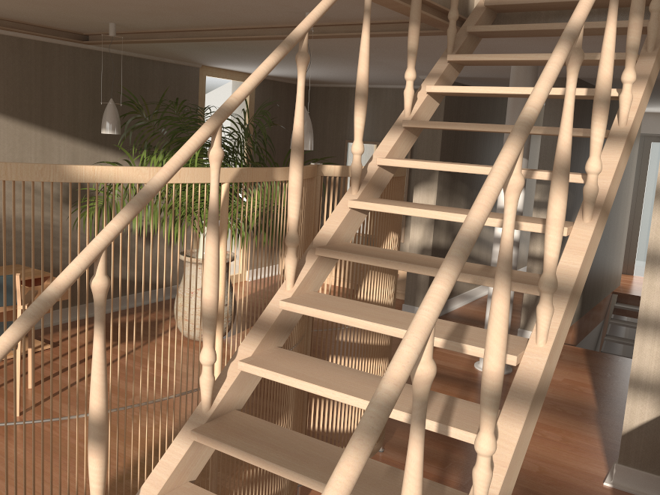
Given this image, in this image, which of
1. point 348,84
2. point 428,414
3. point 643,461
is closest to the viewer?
point 428,414

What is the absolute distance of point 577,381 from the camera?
5.20 meters

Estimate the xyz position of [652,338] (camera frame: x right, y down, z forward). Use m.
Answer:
(1.67, 0.47, 3.45)

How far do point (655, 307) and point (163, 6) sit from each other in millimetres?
3262

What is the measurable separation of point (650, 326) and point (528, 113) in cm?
237

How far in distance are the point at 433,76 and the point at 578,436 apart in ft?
8.17

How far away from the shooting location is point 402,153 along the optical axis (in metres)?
3.00

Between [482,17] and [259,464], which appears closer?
[259,464]

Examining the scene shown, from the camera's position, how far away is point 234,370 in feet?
7.38

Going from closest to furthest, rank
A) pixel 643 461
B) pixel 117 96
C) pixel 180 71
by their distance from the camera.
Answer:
pixel 643 461, pixel 117 96, pixel 180 71

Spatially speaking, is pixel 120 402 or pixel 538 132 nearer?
pixel 538 132

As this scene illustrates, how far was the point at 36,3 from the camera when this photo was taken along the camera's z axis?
419 cm

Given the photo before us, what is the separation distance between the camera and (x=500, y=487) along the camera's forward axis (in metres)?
1.70

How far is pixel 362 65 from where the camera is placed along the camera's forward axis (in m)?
2.65

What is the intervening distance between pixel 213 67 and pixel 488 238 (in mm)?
3718

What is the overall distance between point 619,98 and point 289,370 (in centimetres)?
162

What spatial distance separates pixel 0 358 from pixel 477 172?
5.81 feet

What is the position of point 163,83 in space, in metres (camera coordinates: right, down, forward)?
(-1.61, -1.59, 6.43)

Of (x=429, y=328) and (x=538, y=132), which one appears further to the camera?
(x=538, y=132)

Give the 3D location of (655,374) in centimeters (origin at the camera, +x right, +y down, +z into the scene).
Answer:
(169, 66, 346)

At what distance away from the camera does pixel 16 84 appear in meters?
5.19

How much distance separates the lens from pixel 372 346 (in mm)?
3401

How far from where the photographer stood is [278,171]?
251cm
